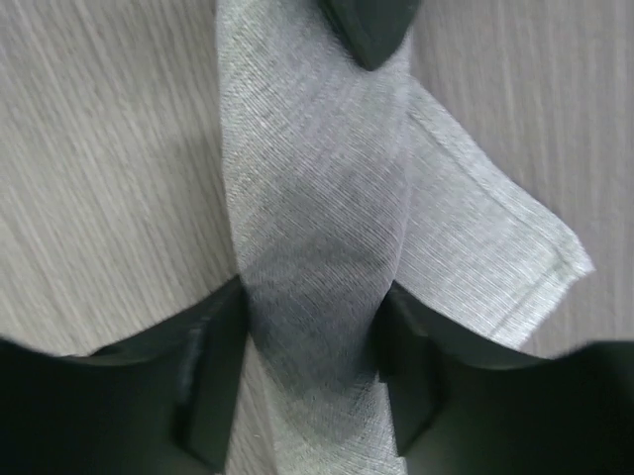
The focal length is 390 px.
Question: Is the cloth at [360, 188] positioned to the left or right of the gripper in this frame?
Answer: right

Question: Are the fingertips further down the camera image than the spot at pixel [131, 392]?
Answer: no

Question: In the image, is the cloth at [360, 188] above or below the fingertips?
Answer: above

